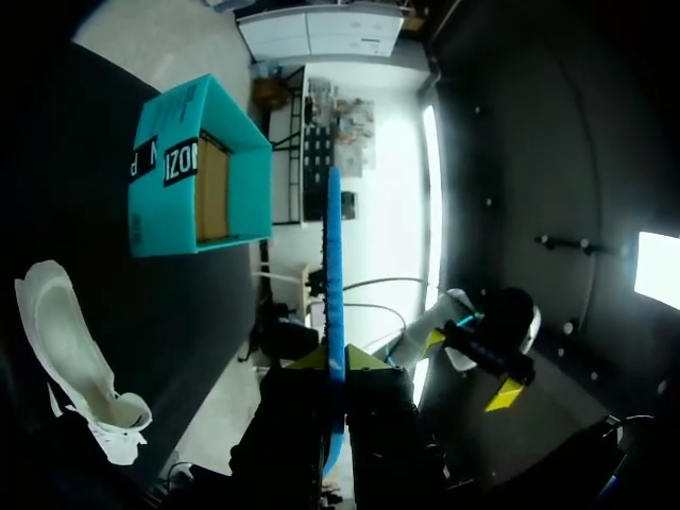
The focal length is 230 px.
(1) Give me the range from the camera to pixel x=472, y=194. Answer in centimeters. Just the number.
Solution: 280.7
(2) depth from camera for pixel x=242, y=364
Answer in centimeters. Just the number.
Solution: 223.5
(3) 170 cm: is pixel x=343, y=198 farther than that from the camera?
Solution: yep
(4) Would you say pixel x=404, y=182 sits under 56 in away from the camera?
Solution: nope
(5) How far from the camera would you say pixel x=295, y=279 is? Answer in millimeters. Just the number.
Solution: 2739
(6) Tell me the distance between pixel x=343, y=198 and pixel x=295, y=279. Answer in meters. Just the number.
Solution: 1.182
